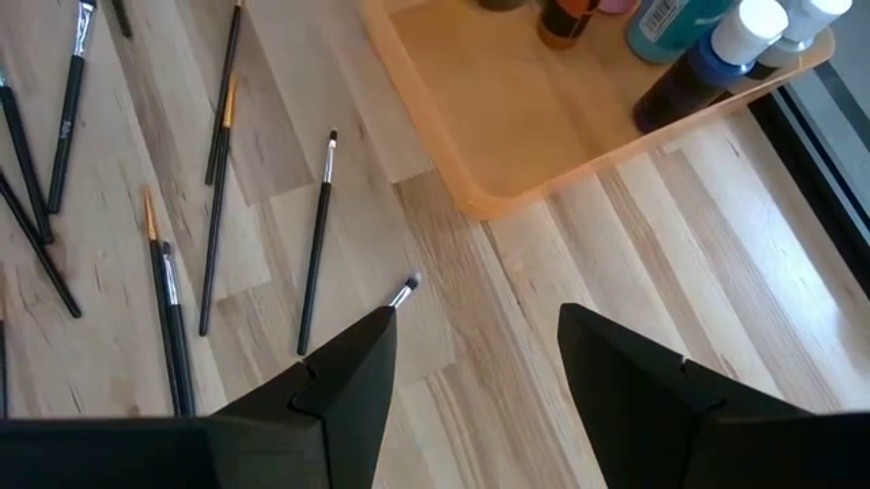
**Suppose the image is a map with north at the bottom. Is the brush near (333, 133) north of the teal bottle near (672, 22)?
(A) no
(B) yes**
B

**To switch this shot from landscape to portrait, suppose you rotate it a quarter turn to the left, counterclockwise. Would the brush near (333, 133) then sit above or below the teal bottle near (672, 22)?
(A) above
(B) below**
B

**If the gripper moved sideways into the brush near (333, 133), which side of the gripper, left or right, would trail behind the contact, as the camera sees it?
(A) left
(B) right**
B

